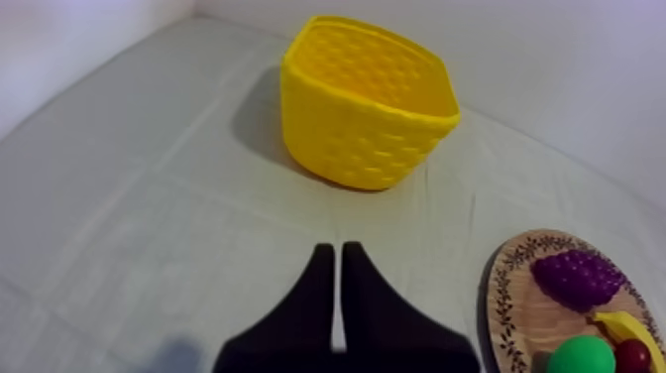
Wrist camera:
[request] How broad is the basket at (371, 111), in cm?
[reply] 17.3 cm
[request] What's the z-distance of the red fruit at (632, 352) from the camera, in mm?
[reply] 294 mm
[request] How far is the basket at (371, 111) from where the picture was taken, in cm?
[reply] 34.1 cm
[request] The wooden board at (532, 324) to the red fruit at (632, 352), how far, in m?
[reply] 0.134 m
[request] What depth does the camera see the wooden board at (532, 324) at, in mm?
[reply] 345 mm
